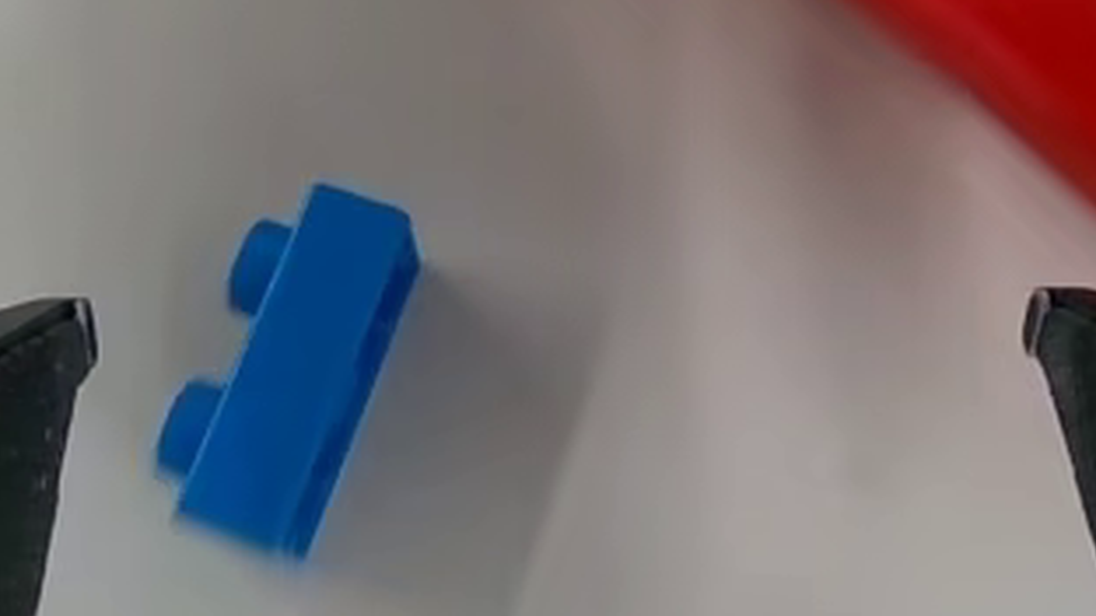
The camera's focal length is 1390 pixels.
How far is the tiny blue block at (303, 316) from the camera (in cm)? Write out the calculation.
True span ~ 3.3 cm
Edge pixels: (218, 534), (353, 192)
Span in the image = sqrt((353 - 218)**2 + (534 - 192)**2) = 368 px
Distance = focal length * true span / span in the image = 1390 * 3.3 / 368 = 12.5 cm
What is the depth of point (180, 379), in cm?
13.4
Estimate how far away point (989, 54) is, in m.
0.122
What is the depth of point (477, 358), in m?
0.135
